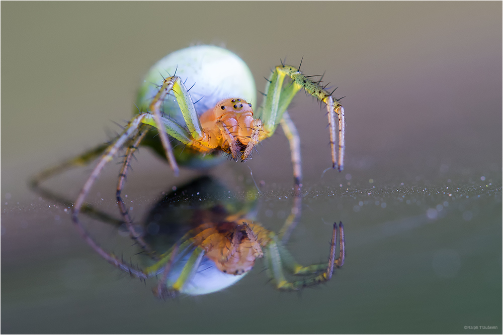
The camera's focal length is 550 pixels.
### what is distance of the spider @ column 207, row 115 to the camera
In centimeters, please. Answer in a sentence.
In this image, the depth of the spider @ column 207, row 115 is roughly 1.8 cm.

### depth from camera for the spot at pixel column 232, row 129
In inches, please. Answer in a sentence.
From the viewpoint of this photo, the spot at pixel column 232, row 129 is 0.7 in away.

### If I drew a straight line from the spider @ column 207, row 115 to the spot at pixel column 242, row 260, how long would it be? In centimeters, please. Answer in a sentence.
The spider @ column 207, row 115 and the spot at pixel column 242, row 260 are 0.8 cm apart.

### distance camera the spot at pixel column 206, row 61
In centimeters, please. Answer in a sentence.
The range from the camera to the spot at pixel column 206, row 61 is 1.9 cm.

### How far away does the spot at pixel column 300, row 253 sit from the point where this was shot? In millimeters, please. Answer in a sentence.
The spot at pixel column 300, row 253 has a depth from the camera of 12 mm.

